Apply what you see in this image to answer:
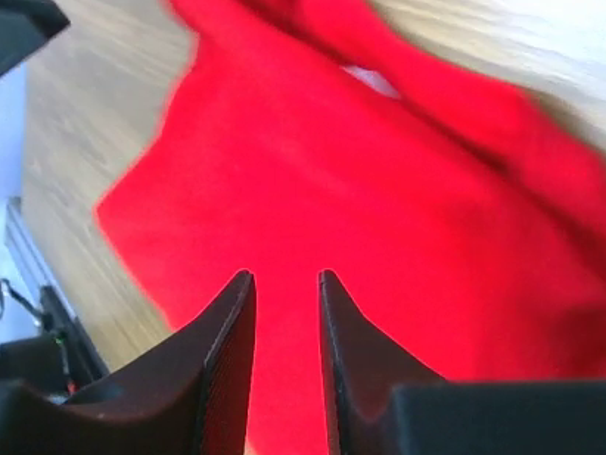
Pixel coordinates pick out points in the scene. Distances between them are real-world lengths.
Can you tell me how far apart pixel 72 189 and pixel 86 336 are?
0.14 metres

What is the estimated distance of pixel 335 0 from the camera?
0.768 feet

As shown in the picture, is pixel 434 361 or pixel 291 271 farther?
pixel 291 271

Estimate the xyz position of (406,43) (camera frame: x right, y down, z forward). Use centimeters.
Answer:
(3.9, -7.0, 21.6)

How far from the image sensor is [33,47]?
21.1 centimetres

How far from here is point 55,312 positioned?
0.60 meters

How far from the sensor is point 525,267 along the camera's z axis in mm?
177

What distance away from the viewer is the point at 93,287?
20.81 inches

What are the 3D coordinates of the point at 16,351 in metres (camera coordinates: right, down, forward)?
(-0.268, 0.116, 0.545)

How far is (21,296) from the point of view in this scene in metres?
0.73

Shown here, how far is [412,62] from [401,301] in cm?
8.8

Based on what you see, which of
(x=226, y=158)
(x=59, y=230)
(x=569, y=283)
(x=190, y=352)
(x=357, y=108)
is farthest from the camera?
(x=59, y=230)

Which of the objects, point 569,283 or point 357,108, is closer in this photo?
point 569,283

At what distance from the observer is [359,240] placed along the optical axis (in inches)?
9.23

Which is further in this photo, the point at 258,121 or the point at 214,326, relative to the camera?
the point at 258,121

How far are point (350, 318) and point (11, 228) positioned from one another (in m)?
0.76

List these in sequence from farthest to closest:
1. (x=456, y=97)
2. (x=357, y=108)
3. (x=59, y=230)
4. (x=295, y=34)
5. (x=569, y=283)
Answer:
1. (x=59, y=230)
2. (x=295, y=34)
3. (x=357, y=108)
4. (x=456, y=97)
5. (x=569, y=283)

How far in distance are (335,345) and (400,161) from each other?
122mm

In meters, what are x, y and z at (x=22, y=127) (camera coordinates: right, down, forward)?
(-0.357, -0.128, 0.732)

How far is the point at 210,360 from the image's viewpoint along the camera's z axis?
0.09 meters

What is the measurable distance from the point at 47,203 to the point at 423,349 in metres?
0.53

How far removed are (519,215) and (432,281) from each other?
0.144 feet

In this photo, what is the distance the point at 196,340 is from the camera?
0.10 meters
